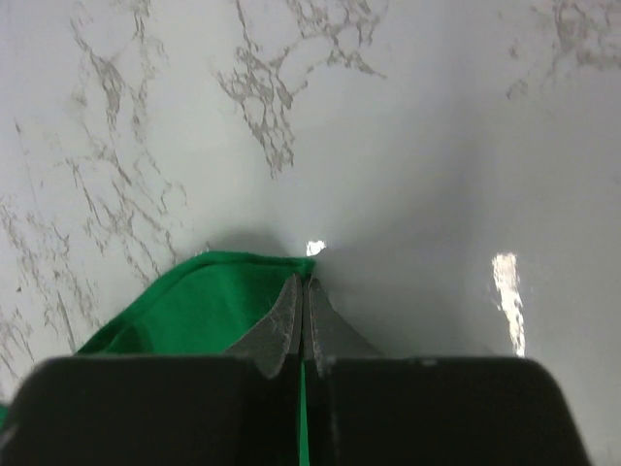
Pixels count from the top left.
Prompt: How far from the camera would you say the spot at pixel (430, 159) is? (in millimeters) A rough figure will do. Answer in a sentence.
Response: I'd say 132mm.

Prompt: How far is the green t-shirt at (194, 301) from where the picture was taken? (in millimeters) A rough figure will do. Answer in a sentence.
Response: It's roughly 174mm from the lens.

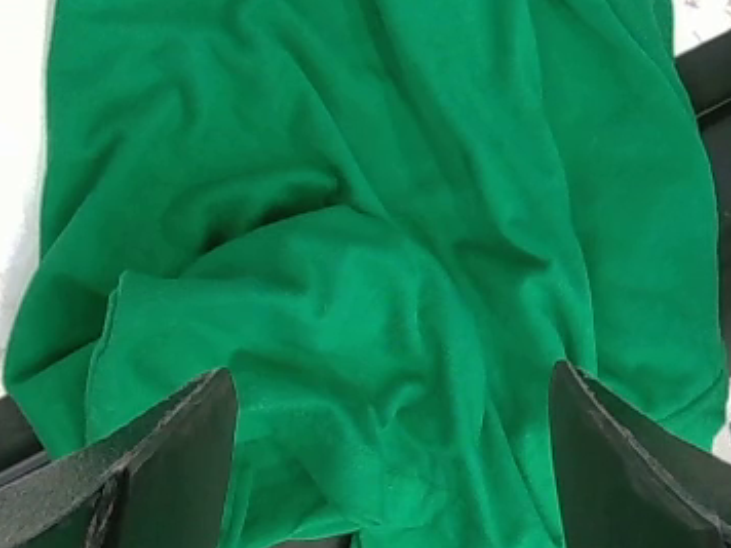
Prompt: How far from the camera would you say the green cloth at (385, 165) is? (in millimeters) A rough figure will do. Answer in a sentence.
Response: I'd say 277mm.

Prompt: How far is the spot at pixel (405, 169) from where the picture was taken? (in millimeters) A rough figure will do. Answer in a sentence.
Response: It's roughly 280mm from the lens.

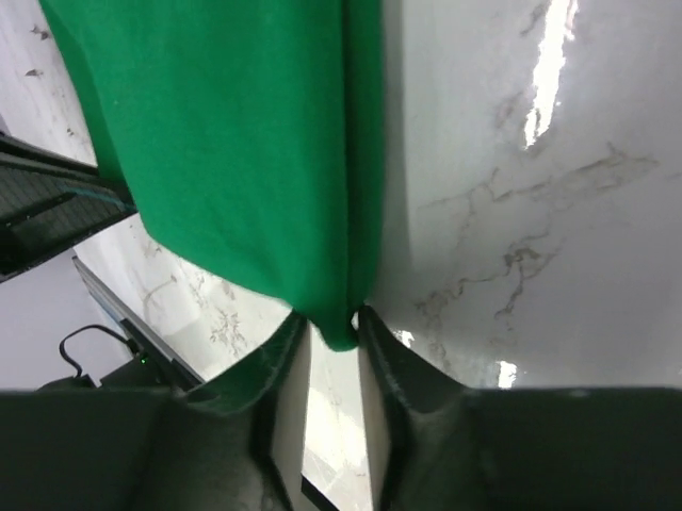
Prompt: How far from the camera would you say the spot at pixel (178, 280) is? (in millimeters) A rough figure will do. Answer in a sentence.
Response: I'd say 307mm.

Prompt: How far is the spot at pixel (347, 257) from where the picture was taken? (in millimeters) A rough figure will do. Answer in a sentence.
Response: It's roughly 129mm from the lens.

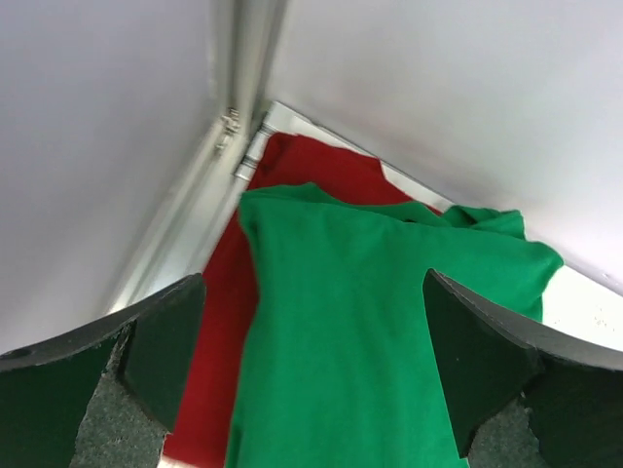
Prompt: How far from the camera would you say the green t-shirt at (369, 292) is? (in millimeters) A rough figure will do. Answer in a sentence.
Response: I'd say 239mm.

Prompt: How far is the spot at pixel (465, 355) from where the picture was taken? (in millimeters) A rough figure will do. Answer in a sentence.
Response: It's roughly 108mm from the lens.

